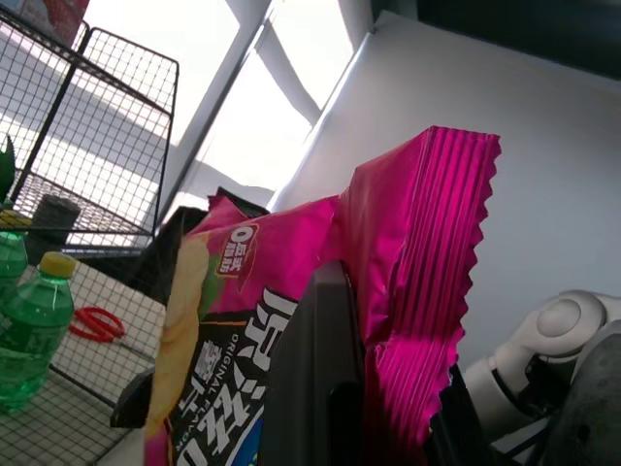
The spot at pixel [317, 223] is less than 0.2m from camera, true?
Yes.
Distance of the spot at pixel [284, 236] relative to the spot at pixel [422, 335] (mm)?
76mm.
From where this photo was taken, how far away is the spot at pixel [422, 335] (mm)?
66mm.
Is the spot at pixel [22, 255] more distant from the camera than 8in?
Yes.
